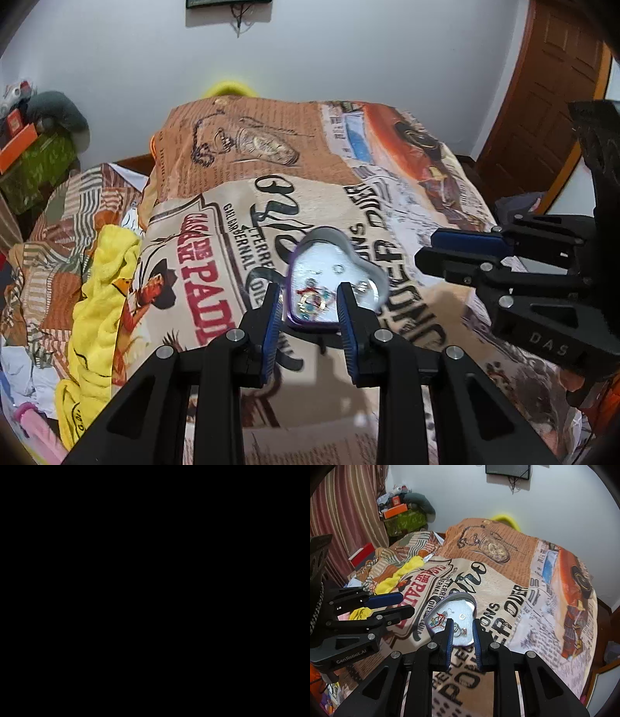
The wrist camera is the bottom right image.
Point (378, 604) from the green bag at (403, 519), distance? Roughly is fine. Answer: About 1433 mm apart.
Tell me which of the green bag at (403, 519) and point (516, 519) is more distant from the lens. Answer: That's the green bag at (403, 519).
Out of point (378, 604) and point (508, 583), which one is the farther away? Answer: The more distant is point (508, 583).
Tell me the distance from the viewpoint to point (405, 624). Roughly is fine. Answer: 225 mm or so.
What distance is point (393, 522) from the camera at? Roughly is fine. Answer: Its depth is about 1113 mm.
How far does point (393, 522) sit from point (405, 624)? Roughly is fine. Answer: Around 1480 mm.
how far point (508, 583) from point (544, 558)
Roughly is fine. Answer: 320 mm
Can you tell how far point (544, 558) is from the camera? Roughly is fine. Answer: Roughly 445 mm.
